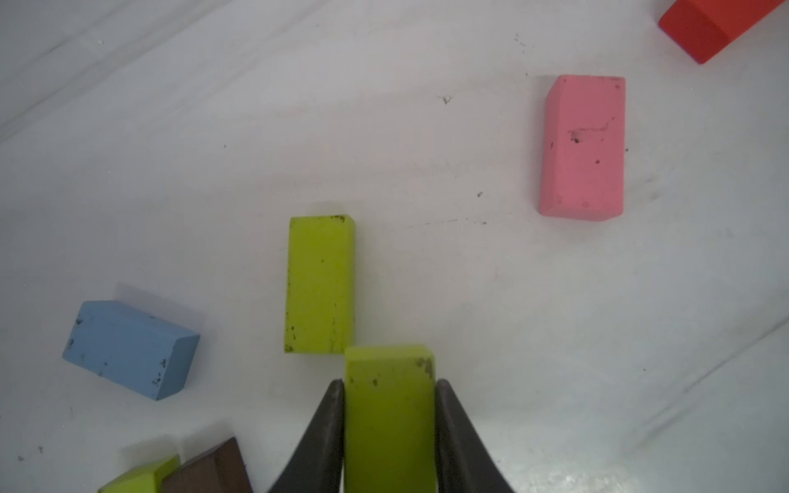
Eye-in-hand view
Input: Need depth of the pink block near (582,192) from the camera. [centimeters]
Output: About 12.0 cm
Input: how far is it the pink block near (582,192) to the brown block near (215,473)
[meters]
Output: About 0.199 m
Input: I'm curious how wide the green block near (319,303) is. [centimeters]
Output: About 3.1 cm
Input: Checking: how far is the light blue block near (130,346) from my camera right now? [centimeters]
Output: About 13.8 cm
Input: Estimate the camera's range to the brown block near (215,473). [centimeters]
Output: About 12.3 cm
